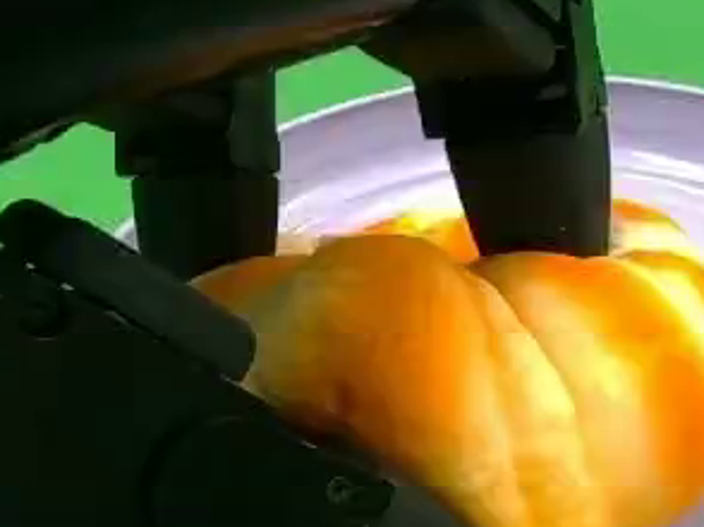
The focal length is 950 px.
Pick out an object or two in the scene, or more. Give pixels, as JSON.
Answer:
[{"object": "roll", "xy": [499, 398]}]

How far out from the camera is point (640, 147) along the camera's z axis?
24.2 centimetres

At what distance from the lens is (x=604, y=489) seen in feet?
0.406

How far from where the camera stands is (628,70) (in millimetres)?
305

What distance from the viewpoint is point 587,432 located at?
0.123 m

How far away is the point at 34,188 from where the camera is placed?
0.941 feet
